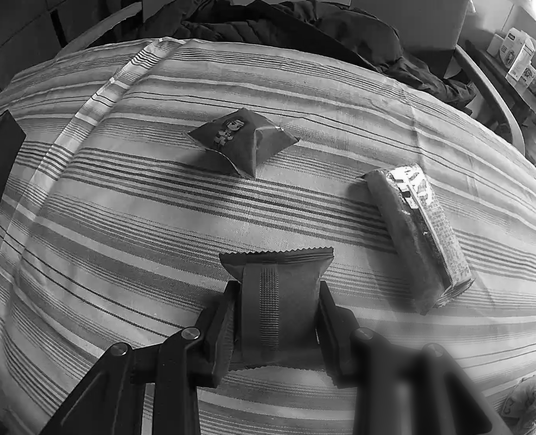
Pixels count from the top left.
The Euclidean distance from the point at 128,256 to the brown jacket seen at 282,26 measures 39.0 cm.
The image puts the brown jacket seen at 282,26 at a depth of 30.3 cm.
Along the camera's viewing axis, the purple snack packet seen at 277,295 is 9.9 cm out.
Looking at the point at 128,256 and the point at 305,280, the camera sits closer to the point at 305,280.
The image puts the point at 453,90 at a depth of 30.8 cm.
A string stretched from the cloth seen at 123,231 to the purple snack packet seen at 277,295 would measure 10.9 cm.
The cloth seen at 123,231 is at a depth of 13.9 cm.
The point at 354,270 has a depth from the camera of 13.9 cm.
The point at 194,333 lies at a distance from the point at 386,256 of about 12.5 cm.
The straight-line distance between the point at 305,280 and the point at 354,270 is 5.1 cm.
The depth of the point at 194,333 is 7.7 cm.
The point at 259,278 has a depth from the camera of 10.4 cm.
